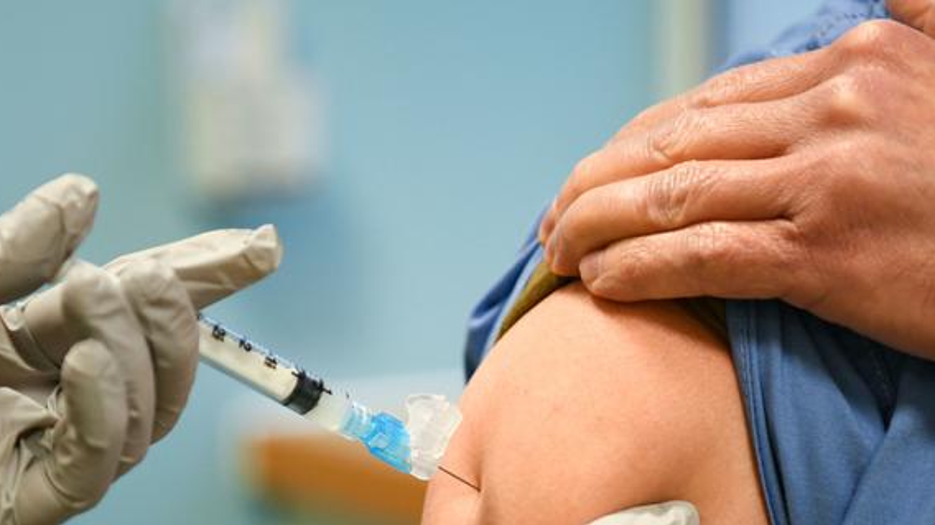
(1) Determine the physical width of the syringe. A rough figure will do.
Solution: ~0.01 meters
